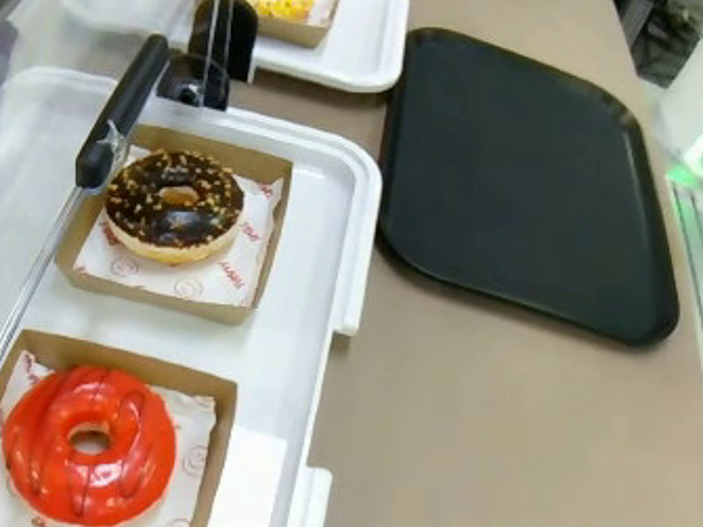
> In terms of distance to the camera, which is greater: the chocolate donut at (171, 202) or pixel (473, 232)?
pixel (473, 232)
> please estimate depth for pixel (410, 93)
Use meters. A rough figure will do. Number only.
0.70
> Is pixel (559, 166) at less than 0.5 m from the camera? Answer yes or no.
No
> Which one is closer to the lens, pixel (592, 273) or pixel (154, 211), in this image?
pixel (154, 211)
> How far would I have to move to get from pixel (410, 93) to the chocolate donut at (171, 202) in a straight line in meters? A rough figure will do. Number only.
0.29
